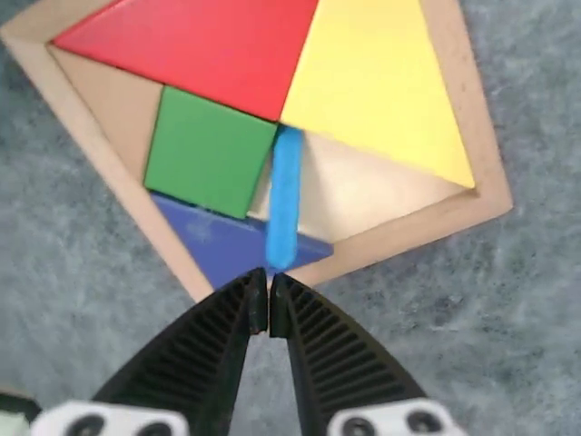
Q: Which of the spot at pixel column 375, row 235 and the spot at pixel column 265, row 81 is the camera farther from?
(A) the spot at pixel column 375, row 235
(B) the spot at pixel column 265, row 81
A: A
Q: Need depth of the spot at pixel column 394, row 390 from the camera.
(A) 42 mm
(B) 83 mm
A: B
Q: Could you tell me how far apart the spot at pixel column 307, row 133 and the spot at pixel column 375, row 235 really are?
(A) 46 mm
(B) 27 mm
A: A
